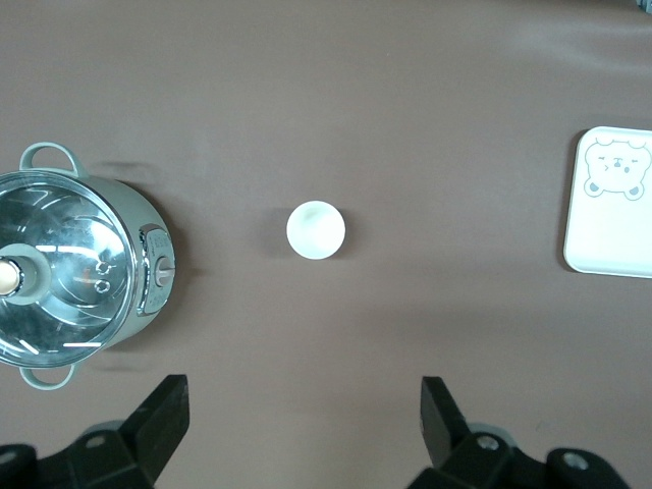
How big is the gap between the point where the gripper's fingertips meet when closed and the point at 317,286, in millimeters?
450

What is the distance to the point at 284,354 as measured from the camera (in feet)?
2.04

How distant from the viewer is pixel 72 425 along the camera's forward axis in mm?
626

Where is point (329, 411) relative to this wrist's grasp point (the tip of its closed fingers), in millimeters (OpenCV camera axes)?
(11, 196, 463)

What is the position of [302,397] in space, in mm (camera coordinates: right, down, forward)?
(-43, 236, 625)

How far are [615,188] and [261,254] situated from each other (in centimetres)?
55.4

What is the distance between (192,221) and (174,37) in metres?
0.28

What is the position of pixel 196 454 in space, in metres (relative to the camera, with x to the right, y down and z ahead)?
(-0.214, 0.332, 0.631)

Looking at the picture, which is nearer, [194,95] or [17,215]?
[17,215]

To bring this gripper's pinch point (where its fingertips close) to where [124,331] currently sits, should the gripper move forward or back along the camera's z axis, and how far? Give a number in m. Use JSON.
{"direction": "forward", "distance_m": 0.343}

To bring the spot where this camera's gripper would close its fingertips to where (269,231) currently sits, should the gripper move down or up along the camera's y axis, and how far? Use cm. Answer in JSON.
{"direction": "up", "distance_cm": 8.9}

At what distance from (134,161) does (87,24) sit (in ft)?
0.70

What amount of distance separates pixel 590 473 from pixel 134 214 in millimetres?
534

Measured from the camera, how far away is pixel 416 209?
0.61 metres

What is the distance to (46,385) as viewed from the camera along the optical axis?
508 mm

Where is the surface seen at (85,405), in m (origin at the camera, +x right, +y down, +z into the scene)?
(-0.389, 0.251, 0.624)

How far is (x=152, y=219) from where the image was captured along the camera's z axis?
0.55m

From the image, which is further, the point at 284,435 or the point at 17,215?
the point at 284,435

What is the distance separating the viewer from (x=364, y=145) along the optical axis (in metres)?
0.60

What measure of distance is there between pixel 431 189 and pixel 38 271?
1.726 ft

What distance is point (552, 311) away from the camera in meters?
0.62

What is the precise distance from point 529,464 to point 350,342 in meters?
0.52

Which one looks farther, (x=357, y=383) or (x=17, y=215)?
(x=357, y=383)

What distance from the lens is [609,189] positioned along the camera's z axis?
601 millimetres

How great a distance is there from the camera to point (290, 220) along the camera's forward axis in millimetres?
548
